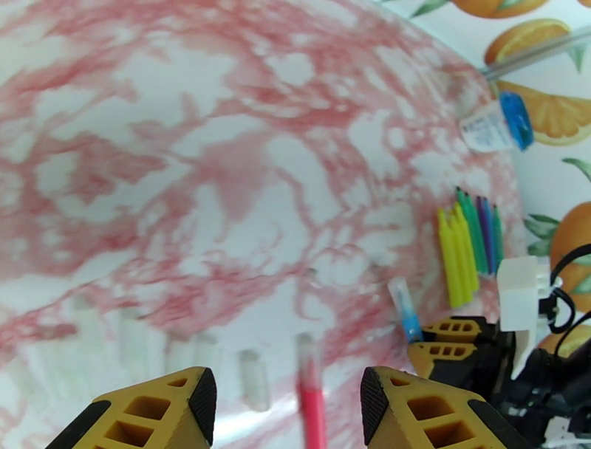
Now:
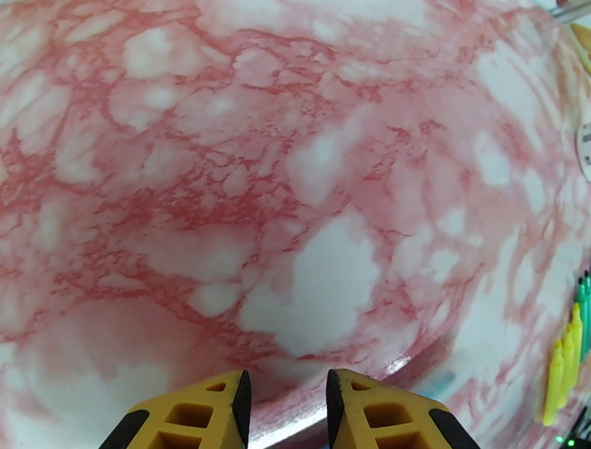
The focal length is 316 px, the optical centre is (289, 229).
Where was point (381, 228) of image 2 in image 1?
[317, 64]
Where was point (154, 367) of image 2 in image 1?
[232, 58]
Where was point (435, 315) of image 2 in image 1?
[338, 105]
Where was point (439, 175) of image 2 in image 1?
[343, 65]
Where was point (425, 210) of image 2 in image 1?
[335, 70]
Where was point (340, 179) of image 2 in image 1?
[305, 46]
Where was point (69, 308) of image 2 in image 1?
[210, 32]
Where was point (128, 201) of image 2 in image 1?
[242, 20]
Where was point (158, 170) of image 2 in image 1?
[253, 19]
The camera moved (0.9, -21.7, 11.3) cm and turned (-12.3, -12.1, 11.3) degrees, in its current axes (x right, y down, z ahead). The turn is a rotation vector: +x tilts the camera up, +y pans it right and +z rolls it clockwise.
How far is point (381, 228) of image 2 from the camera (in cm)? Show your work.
Match in image 1: (317, 64)
Lens distortion: too large to triangulate
Depth ≈ 10.7 cm
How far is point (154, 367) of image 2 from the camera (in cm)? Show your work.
Match in image 1: (232, 58)
Lens distortion: too large to triangulate
Depth ≈ 8.3 cm
